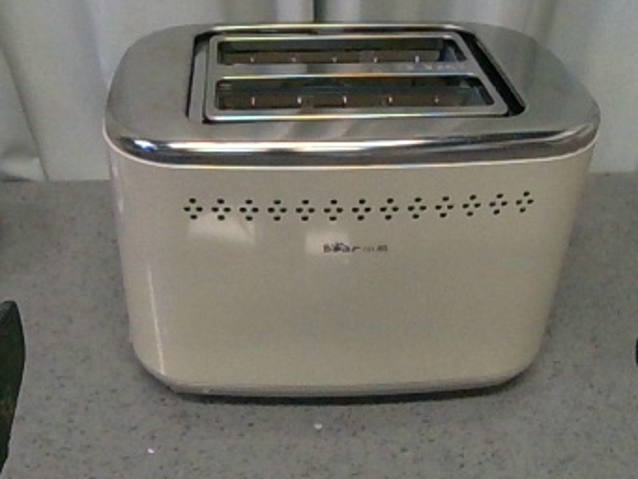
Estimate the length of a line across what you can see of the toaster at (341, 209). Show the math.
Real size ~ 23.1 cm
Edge pixels: (115, 211), (575, 207)
Size in pixels = sqrt((575 - 115)**2 + (211 - 207)**2) = 460 px
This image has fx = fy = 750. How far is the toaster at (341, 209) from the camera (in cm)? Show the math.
Depth = focal length * real size / size in pixels = 750 * 23.1 / 460 = 37.7 cm
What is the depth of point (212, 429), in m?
0.421
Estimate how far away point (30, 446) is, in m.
0.412
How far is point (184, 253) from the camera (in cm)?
37.2
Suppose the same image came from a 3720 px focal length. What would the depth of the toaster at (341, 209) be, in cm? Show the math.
Depth = focal length * real size / size in pixels = 3720 * 23.1 / 460 = 186.8 cm
